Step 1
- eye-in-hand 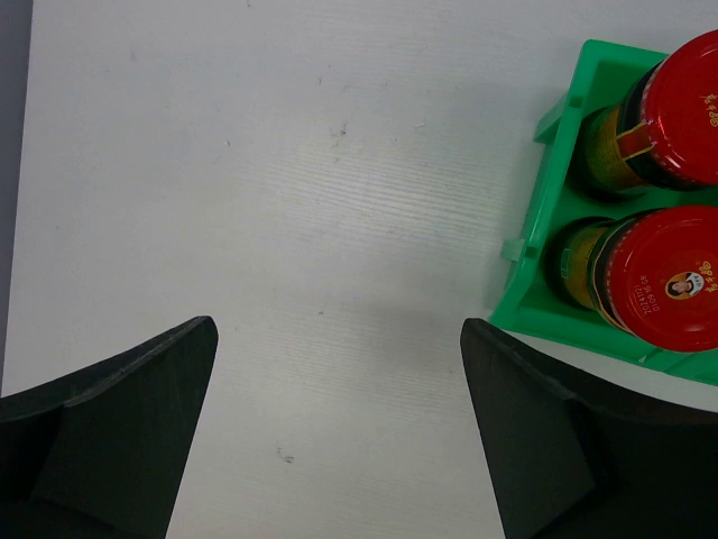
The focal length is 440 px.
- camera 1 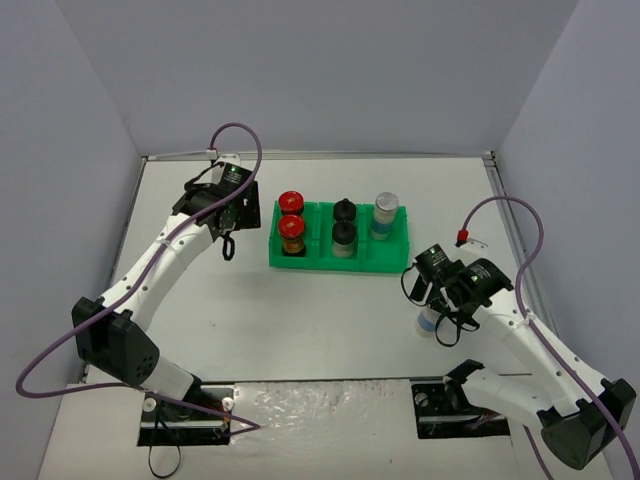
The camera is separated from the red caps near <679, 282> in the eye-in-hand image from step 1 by 19.1 cm.
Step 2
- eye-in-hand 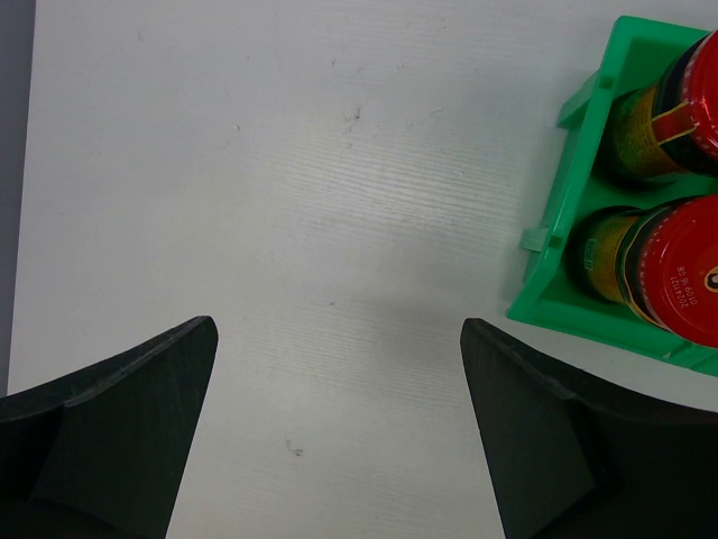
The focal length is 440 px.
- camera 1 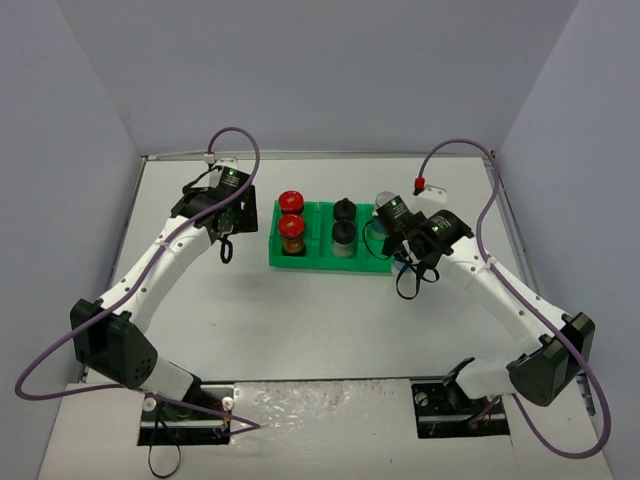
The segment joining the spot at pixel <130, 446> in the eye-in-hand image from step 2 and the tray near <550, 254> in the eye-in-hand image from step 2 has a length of 22.5 cm.
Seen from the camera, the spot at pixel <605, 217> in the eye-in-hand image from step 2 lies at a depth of 27.4 cm.
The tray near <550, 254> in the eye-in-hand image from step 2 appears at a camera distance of 24.6 cm.
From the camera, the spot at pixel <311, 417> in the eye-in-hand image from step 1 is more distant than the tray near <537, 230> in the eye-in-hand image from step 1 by 11.4 cm.
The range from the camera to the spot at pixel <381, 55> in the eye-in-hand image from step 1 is 33.7 cm.
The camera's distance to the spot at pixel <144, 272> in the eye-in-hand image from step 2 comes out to 37.5 cm.
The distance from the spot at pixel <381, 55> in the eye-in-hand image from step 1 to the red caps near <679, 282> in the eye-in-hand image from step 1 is 25.7 cm.
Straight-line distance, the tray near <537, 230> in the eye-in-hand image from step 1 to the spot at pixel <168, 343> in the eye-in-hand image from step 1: 21.3 cm.
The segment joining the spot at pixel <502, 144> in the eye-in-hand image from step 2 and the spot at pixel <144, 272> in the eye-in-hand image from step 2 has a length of 30.8 cm.
